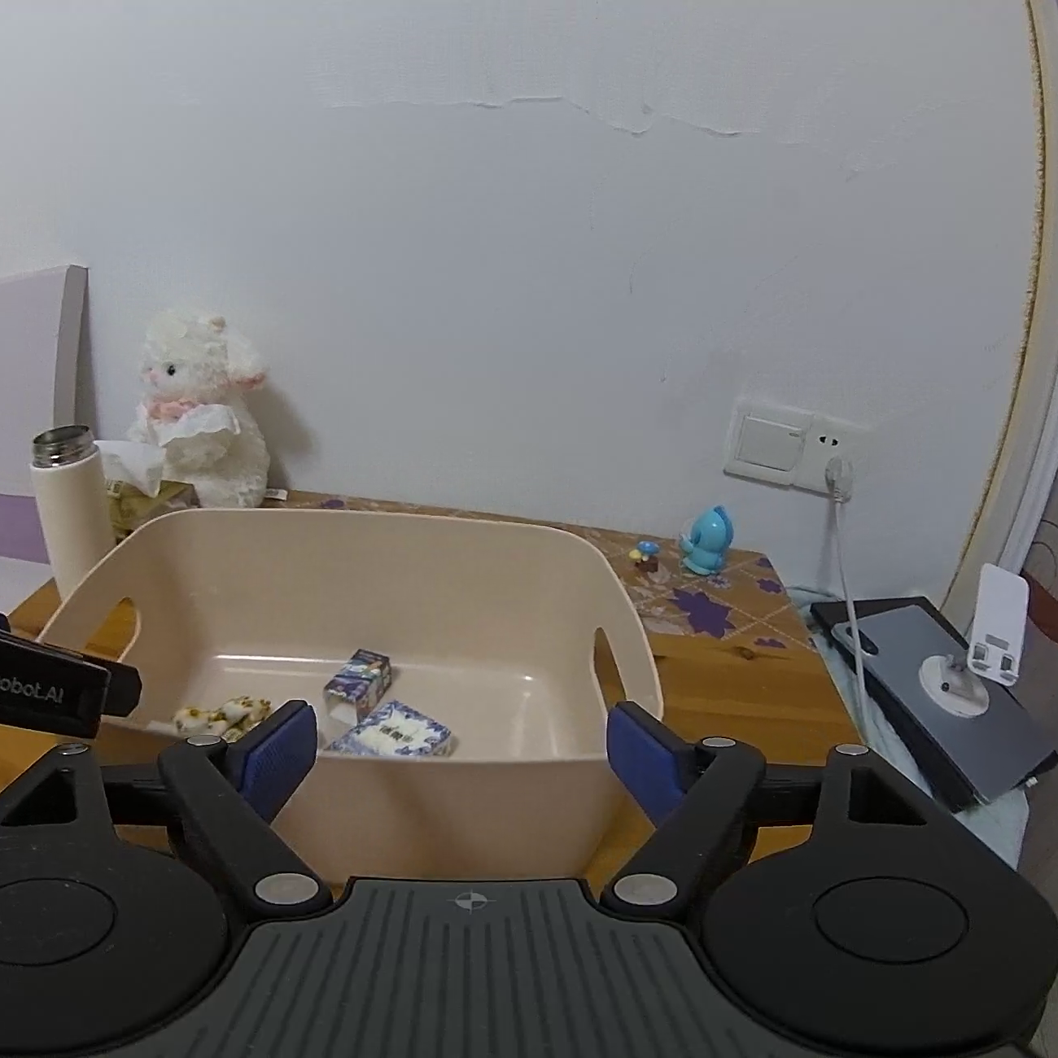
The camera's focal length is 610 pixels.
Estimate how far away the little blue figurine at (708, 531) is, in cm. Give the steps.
Actual size ≈ 7.2 cm
Edges: (696, 573), (716, 506)
Size in pixels = √((716 − 696)² + (573 − 506)²) = 70 px
Depth = focal length × actual size ÷ size in pixels = 610 × 7.2 ÷ 70 = 62.7 cm
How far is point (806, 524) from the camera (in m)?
0.653
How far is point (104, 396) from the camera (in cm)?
67.1
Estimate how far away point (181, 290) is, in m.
0.597
